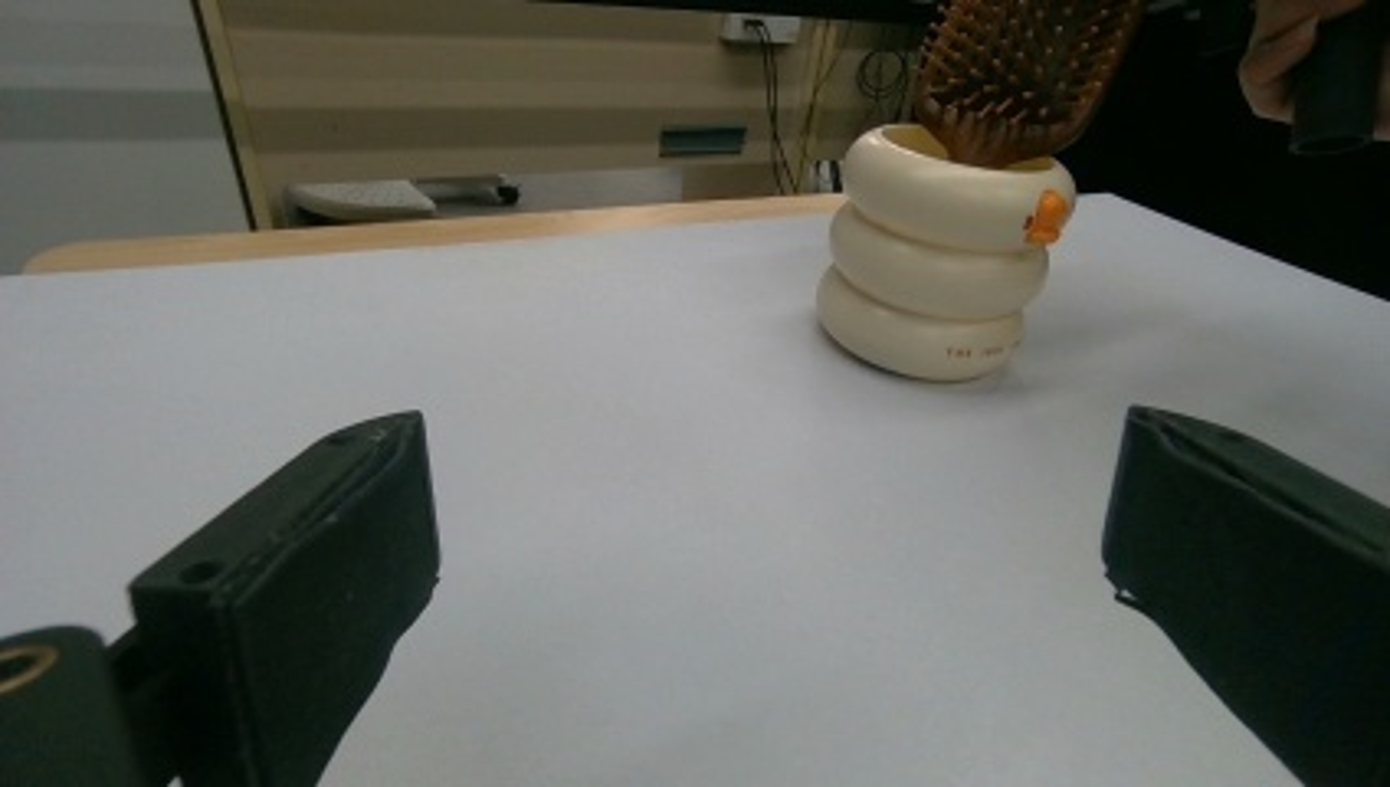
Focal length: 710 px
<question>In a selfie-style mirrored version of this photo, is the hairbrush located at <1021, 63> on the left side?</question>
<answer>yes</answer>
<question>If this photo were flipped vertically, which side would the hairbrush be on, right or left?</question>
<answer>right</answer>
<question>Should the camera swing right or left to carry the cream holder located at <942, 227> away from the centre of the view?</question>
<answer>left</answer>
